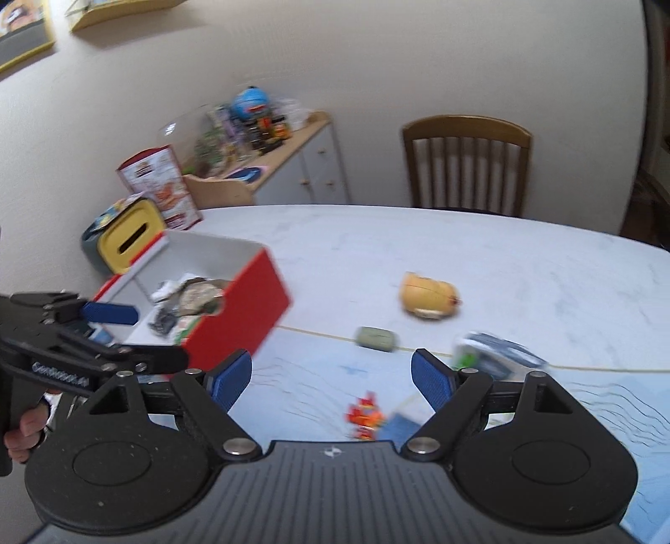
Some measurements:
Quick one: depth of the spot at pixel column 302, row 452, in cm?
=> 5.1cm
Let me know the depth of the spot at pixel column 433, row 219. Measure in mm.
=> 510mm
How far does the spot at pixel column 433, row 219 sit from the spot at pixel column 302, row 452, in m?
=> 0.511m
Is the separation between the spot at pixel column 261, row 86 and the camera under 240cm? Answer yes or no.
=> Yes
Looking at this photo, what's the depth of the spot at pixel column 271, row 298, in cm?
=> 39.8cm
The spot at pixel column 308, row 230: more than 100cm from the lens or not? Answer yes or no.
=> No
